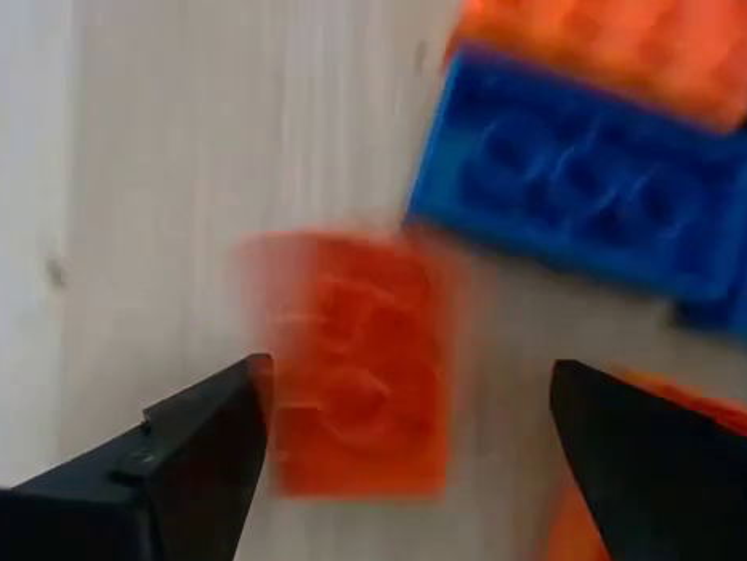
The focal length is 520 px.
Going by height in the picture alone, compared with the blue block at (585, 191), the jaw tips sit lower.
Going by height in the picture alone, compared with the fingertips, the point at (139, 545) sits lower.
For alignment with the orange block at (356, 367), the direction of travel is left.
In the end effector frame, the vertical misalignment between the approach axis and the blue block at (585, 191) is 4 centimeters up.
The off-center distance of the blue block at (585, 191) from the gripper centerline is 3 centimeters to the right.
